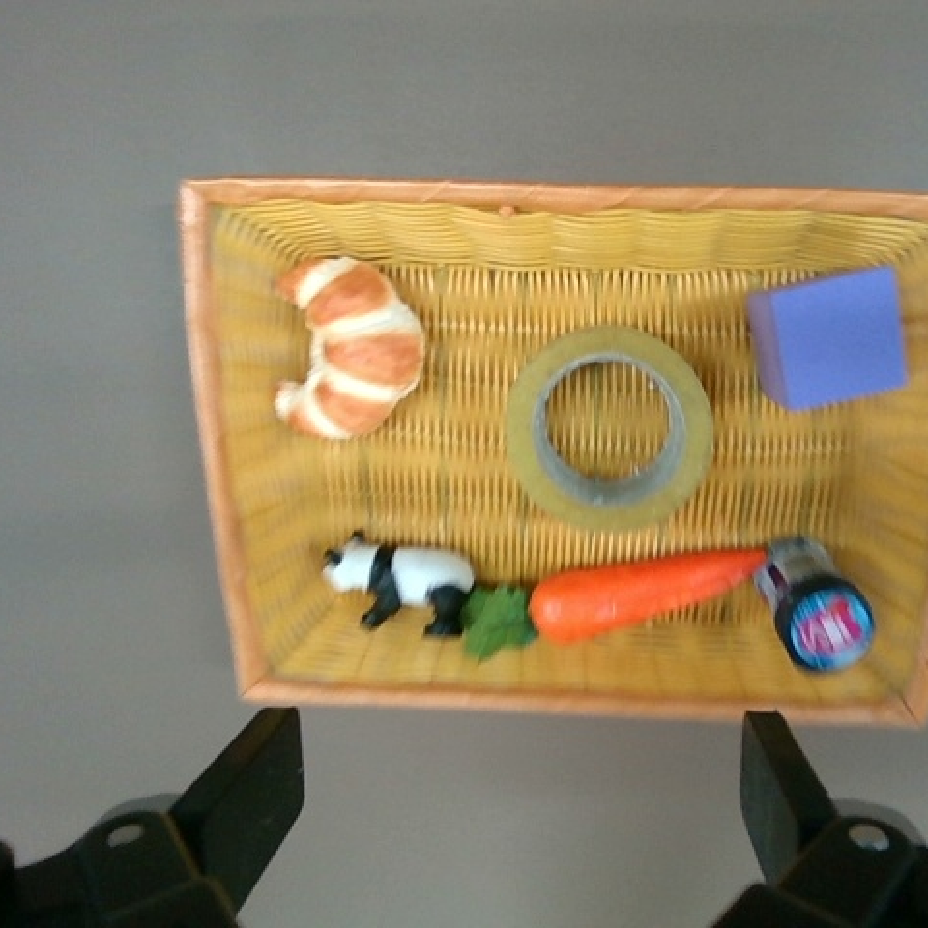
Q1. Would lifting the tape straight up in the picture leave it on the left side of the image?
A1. No

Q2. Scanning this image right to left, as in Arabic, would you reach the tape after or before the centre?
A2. Before

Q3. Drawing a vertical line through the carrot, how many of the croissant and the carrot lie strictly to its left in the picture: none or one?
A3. One

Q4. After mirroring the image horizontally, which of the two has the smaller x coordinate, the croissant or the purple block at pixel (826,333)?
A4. The purple block

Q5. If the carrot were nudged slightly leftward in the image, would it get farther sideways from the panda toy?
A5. No

